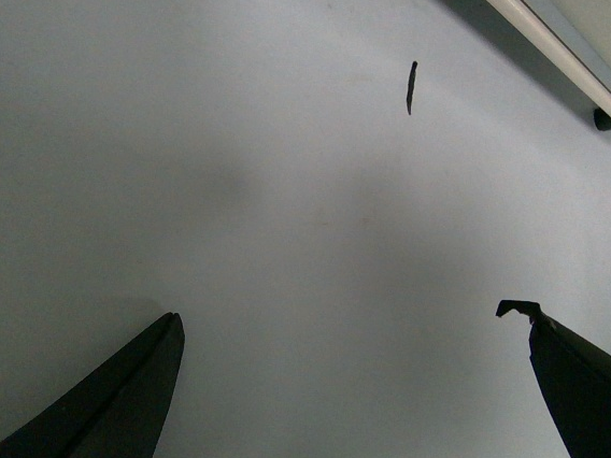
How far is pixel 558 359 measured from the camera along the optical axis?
0.088 metres

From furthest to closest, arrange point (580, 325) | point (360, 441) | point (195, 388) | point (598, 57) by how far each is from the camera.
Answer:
1. point (580, 325)
2. point (598, 57)
3. point (360, 441)
4. point (195, 388)

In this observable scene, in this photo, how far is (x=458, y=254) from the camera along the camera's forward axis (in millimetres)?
175

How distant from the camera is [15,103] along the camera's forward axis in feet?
0.281

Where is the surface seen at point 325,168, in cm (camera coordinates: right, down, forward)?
(0.6, -1.9, 13.3)

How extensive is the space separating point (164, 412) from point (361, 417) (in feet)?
0.230

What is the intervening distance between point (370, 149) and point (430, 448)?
111 mm

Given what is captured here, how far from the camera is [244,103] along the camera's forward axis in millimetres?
116

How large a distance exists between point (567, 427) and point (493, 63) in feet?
0.551

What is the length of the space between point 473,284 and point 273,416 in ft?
0.348

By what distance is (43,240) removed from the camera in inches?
3.44

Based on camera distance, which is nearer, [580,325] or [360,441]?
[360,441]

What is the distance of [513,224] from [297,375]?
14.1 cm

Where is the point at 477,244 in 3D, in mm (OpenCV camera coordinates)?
(74, 7, 185)

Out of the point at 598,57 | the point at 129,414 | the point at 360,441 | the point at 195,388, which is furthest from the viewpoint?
the point at 598,57

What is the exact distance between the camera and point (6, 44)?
0.085 metres

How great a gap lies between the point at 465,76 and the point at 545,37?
0.033 m

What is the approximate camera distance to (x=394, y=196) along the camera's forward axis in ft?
0.500

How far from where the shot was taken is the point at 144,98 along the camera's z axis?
101 mm

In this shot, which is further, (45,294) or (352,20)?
(352,20)

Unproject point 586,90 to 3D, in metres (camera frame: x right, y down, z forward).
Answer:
(0.134, -0.066, 0.202)

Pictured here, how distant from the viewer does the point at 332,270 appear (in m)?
0.132

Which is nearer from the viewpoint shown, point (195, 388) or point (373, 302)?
point (195, 388)
